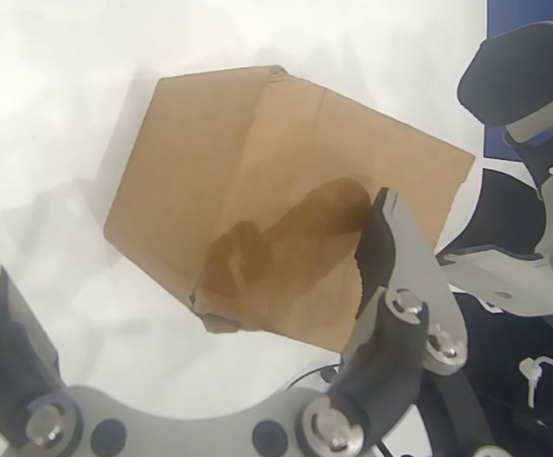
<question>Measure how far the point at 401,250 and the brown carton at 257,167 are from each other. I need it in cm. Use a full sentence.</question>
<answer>The point at 401,250 and the brown carton at 257,167 sit about 4.4 centimeters from each other.</answer>
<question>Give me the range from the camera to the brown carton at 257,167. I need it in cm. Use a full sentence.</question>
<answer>The distance from the camera to the brown carton at 257,167 comes out to 11.2 centimeters.</answer>
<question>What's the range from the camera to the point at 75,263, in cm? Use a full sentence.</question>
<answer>The camera sees the point at 75,263 at a depth of 16.3 centimeters.</answer>
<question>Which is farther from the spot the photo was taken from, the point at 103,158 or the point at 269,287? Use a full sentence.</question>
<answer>Of the pair the point at 103,158 and the point at 269,287, the one farther out is the point at 103,158.</answer>
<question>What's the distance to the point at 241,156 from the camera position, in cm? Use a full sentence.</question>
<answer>The point at 241,156 appears at a camera distance of 10.9 centimeters.</answer>
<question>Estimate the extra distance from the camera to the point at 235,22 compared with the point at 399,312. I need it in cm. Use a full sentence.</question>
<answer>Depth-wise, the point at 235,22 exceeds the point at 399,312 by 9.8 centimeters.</answer>
